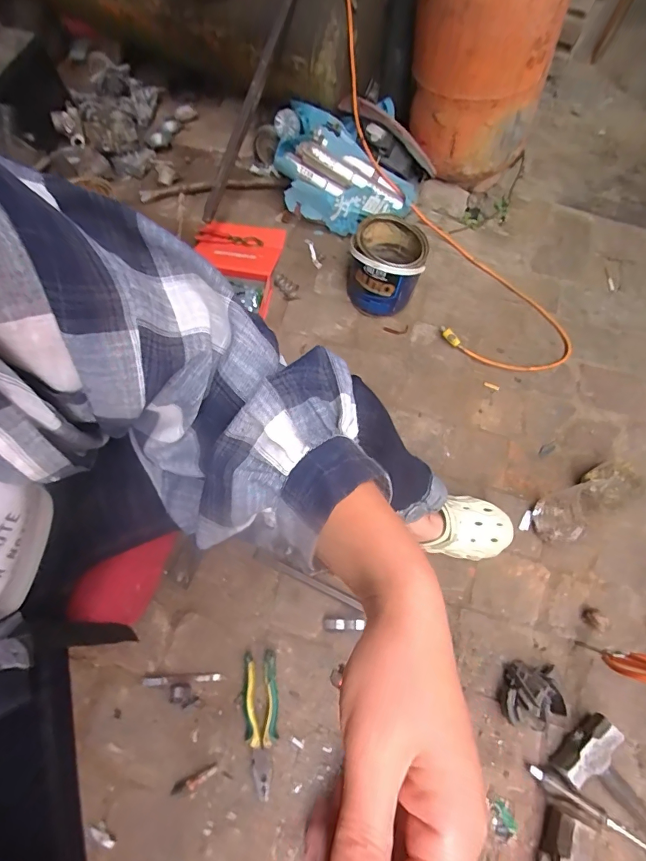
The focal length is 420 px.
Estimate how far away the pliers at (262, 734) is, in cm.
66.8
